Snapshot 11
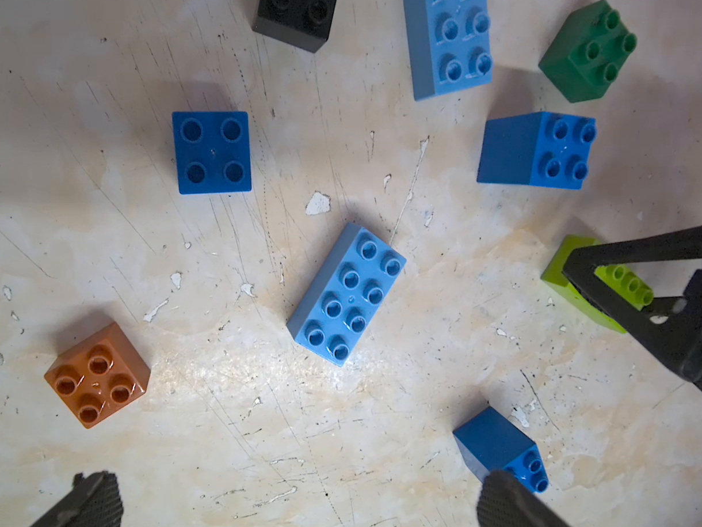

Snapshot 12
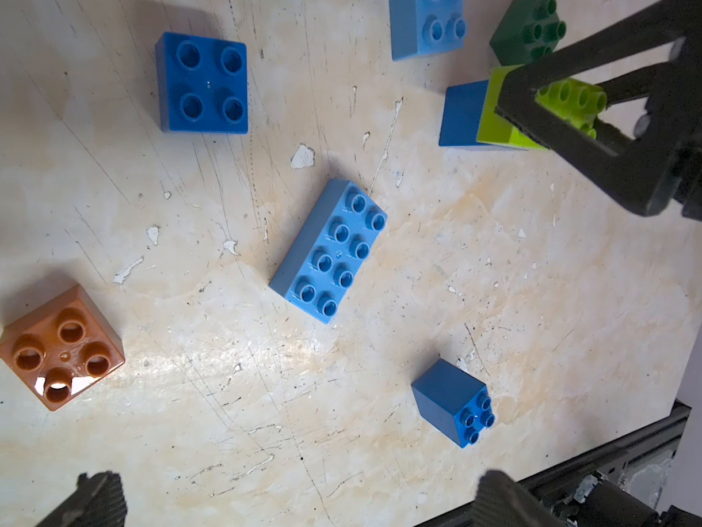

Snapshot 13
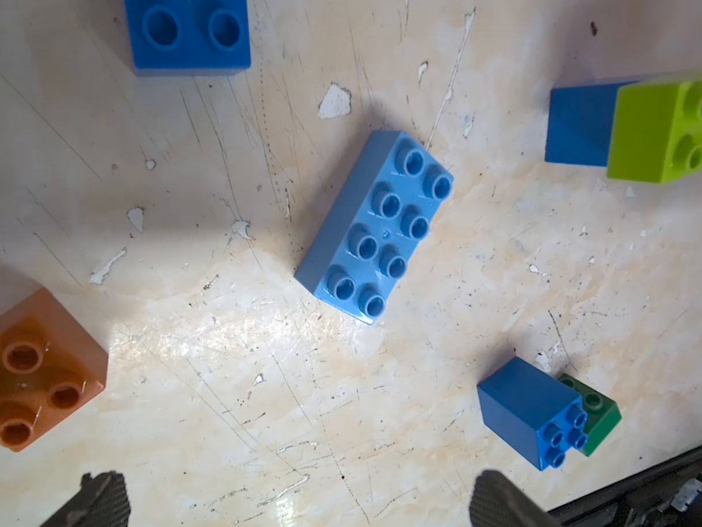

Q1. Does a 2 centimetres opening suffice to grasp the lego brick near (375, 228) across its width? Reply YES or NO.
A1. NO

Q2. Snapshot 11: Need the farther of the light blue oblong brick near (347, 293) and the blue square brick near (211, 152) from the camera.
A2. The light blue oblong brick

